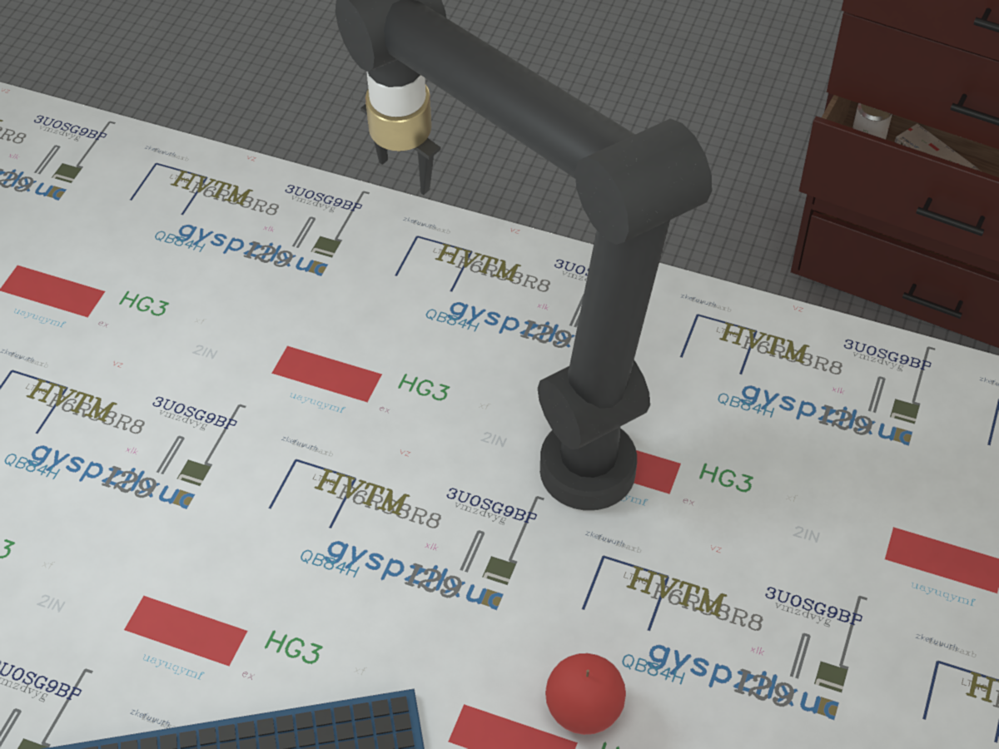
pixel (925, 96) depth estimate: 8.2 ft
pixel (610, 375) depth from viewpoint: 5.5 ft
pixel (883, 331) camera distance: 6.6 ft
